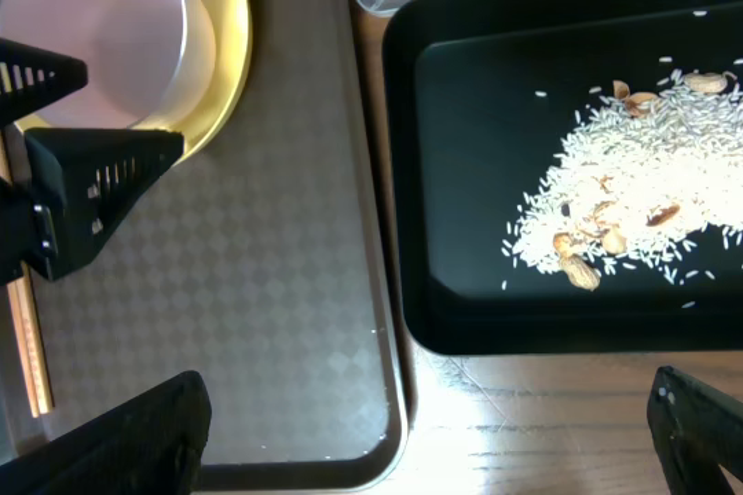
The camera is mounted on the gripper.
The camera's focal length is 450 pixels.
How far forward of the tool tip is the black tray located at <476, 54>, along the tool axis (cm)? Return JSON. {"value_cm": 21.1}
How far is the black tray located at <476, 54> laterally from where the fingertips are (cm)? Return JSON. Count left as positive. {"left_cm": -3.2}
